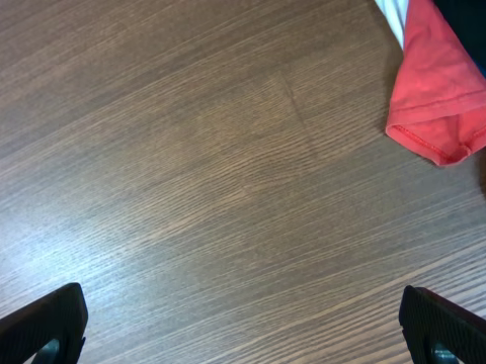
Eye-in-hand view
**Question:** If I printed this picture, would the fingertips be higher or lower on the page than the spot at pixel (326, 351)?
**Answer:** higher

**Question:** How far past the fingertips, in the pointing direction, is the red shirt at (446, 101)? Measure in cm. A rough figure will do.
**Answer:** 22

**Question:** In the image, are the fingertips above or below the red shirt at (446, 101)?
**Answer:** below

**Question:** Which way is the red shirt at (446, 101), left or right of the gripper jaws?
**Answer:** right

